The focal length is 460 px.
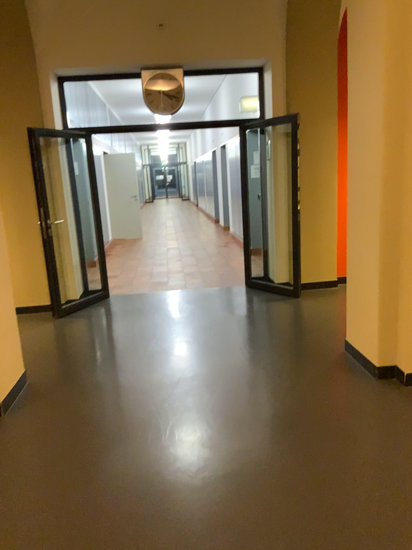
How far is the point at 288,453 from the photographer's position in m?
2.40

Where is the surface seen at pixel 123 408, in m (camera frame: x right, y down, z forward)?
(-0.53, 0.86, 2.99)

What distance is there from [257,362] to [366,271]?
109 centimetres

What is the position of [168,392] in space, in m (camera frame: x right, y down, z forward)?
(-0.25, 0.81, 3.17)

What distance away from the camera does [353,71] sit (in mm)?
3153

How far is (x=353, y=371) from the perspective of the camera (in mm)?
3318

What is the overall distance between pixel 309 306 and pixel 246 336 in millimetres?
1067

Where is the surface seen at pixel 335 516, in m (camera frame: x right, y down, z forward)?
(0.55, 1.01, 1.96)

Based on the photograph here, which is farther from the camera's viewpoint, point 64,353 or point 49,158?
point 49,158

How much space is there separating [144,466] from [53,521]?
0.50 meters

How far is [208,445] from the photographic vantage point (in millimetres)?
2527

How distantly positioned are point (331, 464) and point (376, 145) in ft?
6.15

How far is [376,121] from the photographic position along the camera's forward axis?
283 centimetres

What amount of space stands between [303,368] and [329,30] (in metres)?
3.00

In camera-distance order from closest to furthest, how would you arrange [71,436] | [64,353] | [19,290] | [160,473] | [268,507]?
[268,507], [160,473], [71,436], [64,353], [19,290]

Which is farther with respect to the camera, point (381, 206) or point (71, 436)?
point (381, 206)

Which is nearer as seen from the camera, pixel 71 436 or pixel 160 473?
pixel 160 473

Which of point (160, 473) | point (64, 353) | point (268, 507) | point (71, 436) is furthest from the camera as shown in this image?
point (64, 353)

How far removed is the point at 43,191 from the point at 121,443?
3.12 m

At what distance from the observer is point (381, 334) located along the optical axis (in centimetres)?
306

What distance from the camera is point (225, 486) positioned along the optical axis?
218 centimetres

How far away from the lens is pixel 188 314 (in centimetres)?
493

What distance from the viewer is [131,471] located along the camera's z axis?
2.33 meters
